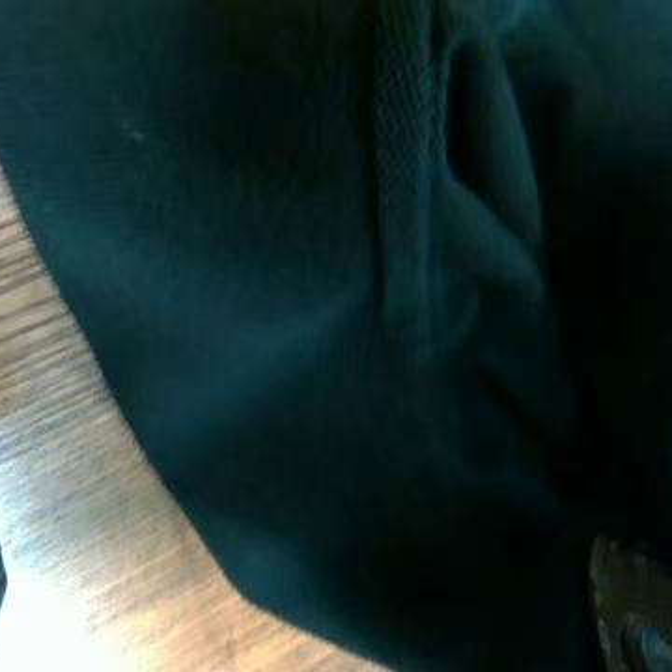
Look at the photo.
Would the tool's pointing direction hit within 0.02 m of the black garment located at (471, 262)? No
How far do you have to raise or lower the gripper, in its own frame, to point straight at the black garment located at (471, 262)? Up: 0.029 m
